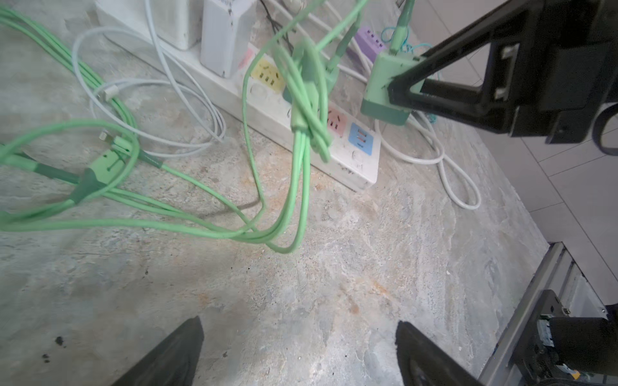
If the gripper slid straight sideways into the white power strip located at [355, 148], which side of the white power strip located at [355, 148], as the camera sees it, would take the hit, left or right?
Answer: left
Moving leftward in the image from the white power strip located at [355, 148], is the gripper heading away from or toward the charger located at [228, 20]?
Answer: toward
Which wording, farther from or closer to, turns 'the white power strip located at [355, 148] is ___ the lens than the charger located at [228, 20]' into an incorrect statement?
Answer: closer to
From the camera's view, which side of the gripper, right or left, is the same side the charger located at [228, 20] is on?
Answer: left
